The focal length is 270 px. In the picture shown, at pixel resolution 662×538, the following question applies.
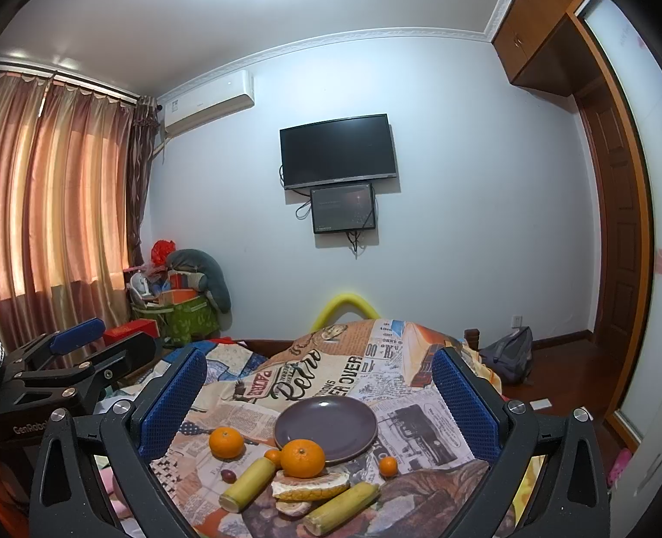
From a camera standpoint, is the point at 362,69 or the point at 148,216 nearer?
the point at 362,69

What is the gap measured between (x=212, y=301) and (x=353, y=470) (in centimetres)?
173.3

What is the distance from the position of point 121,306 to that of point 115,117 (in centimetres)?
157.8

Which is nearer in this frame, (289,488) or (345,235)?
(289,488)

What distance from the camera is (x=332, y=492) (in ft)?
0.870

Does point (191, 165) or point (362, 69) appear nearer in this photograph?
point (362, 69)

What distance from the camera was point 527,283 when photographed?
1.527 m

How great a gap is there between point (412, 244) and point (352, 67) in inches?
53.57

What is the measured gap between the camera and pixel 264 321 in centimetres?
188.5

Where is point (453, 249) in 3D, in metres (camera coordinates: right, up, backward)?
(0.791, 0.127, -1.602)

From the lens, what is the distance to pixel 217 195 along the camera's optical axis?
6.037ft

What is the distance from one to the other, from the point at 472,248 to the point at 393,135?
0.899m

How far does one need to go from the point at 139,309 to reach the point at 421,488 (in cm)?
199.6

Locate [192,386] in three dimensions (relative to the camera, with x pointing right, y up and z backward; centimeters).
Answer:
(-5.5, -4.7, -8.9)

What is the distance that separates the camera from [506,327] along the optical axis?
5.242 ft

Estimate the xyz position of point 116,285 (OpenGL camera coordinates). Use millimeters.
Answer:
(-1551, -110, -1482)

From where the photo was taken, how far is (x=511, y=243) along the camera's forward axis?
1.517 meters

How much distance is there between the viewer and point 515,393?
1.173 meters

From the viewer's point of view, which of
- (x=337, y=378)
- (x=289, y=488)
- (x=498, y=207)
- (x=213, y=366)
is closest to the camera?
(x=289, y=488)

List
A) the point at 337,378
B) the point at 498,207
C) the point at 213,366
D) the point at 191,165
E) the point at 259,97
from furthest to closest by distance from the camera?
the point at 191,165
the point at 259,97
the point at 498,207
the point at 213,366
the point at 337,378

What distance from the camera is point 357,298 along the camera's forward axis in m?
1.735

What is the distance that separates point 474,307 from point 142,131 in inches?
118.62

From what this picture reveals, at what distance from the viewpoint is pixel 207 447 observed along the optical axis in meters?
0.369
